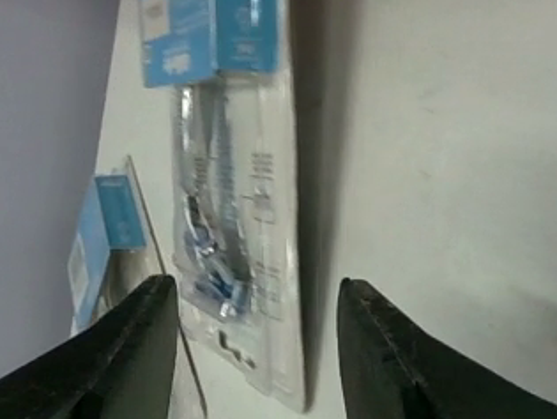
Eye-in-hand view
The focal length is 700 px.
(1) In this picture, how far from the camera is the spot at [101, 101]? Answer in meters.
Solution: about 0.547 m
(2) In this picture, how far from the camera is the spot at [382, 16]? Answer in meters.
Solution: about 0.217 m
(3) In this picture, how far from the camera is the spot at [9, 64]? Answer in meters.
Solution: about 0.508 m
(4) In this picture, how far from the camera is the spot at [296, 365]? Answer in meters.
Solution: about 0.245 m
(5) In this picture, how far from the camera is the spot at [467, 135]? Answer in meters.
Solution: about 0.183 m
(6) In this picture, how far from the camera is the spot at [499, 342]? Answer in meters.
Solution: about 0.169 m
